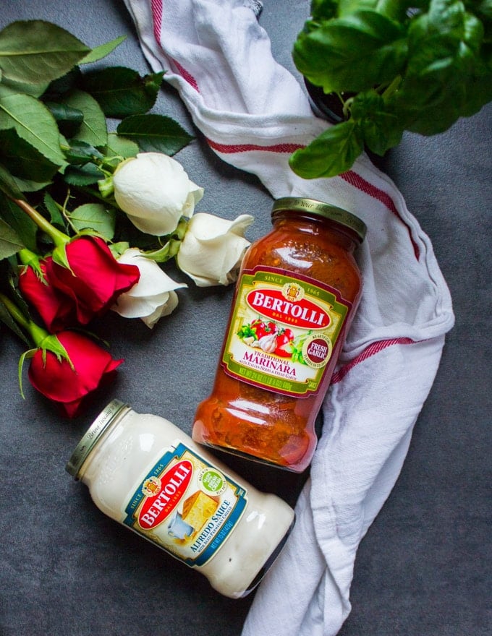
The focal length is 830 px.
I need the actual distance from the glass jar @ (283, 336) to the gold metal lid @ (322, 212), not the on-screen one. -> 0.082 m.
I need the actual distance from the jar of alfredo sauce @ (181, 497) to the marinara sauce label @ (282, 332), not the on-screen one. -> 0.126 m.
I need the actual distance from the black plant pot @ (335, 112) to the point at (409, 98), not the on-screen one. -> 0.123 m.
I need the actual distance from the point at (413, 461) to the point at (435, 334), not the on-screen one. -> 0.099 m.
In this image, is the marinara sauce label @ (282, 332) over 1.1 m away from the camera? Write 1 for yes and 0 for no. -> 0
